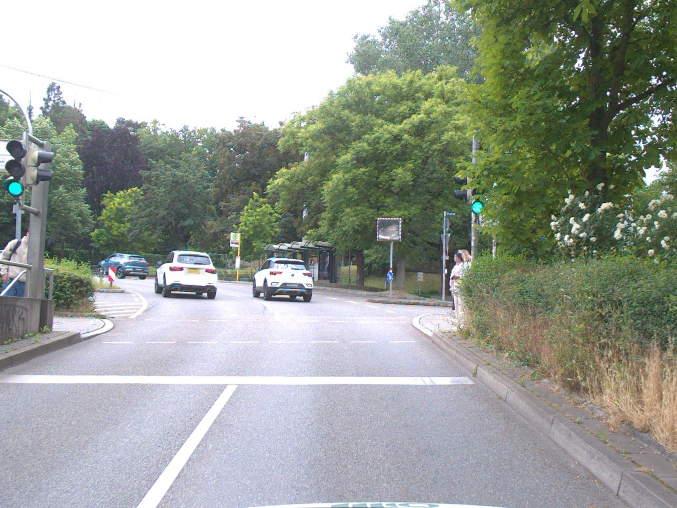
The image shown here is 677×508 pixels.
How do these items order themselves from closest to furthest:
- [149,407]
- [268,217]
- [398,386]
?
[149,407] < [398,386] < [268,217]

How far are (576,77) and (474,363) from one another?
16.5 ft

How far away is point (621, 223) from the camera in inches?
381

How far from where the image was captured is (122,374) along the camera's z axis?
28.3 ft

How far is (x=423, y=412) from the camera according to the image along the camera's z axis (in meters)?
6.71

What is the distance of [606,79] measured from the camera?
405 inches

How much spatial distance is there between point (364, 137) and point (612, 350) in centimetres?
2807

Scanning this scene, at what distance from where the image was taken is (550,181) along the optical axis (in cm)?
1039

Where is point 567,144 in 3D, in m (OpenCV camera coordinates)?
(3.26, -1.48, 9.69)

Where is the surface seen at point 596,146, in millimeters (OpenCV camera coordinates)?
(3908, -1550, 10290)

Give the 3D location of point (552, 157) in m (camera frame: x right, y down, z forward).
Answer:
(3.16, -1.36, 10.03)

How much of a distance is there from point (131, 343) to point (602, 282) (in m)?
7.85

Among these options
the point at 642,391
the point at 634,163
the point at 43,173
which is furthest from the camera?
the point at 43,173

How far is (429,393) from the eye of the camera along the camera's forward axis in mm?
7670

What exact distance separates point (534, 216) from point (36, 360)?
7351mm

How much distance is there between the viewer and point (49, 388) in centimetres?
768

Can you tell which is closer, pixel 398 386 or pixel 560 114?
pixel 398 386

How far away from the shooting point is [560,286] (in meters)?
7.55

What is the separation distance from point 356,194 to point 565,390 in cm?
2665

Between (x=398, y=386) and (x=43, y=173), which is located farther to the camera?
(x=43, y=173)

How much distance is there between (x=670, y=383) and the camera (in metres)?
4.92

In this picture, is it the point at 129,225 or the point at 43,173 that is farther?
the point at 129,225

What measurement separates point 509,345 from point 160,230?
51.9 meters
